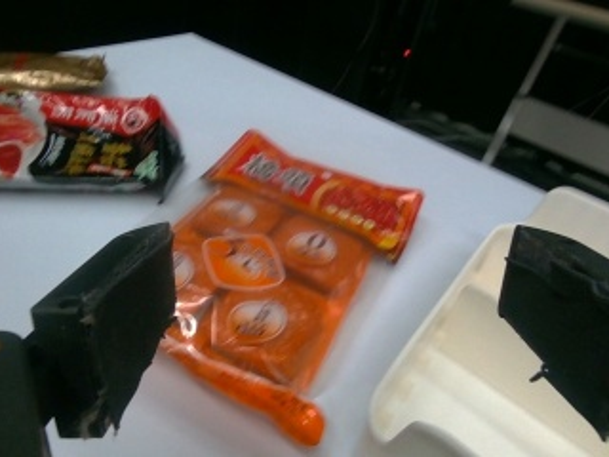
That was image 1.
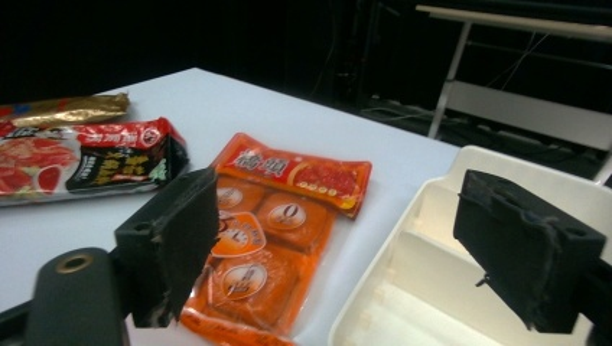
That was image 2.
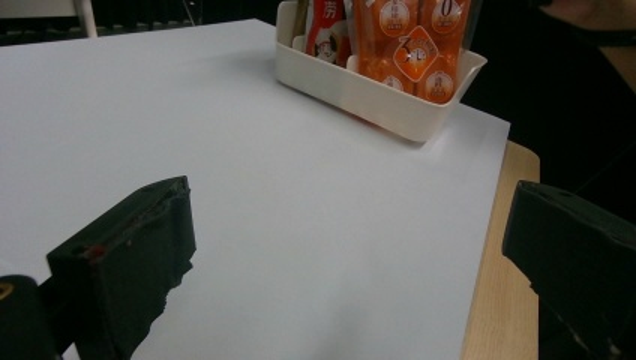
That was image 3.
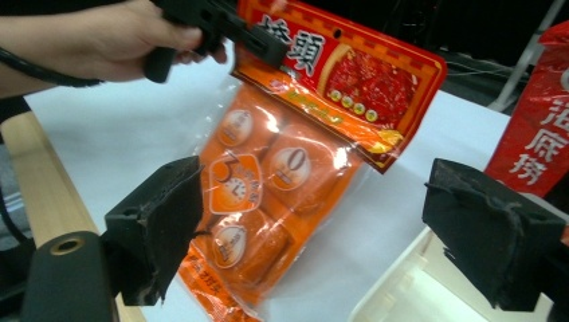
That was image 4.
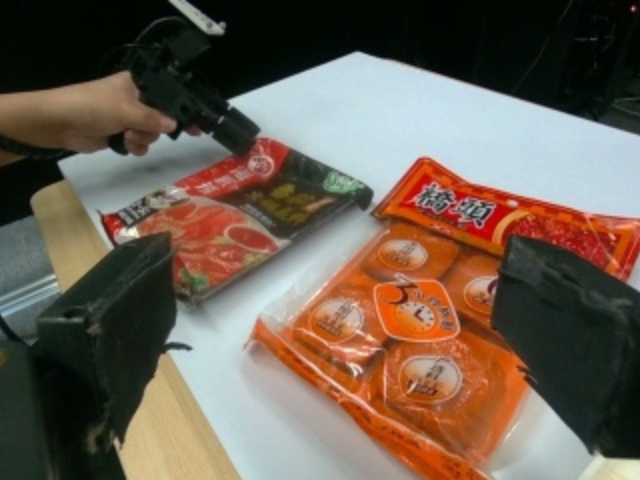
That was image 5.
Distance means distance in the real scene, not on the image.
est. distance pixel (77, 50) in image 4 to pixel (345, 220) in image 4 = 299 millimetres
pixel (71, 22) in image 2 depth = 1043 millimetres
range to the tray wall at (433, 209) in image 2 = 301 millimetres
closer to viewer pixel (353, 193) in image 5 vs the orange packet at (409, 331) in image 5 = the orange packet at (409, 331) in image 5
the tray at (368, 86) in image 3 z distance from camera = 346 millimetres
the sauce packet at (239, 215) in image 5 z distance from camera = 385 millimetres
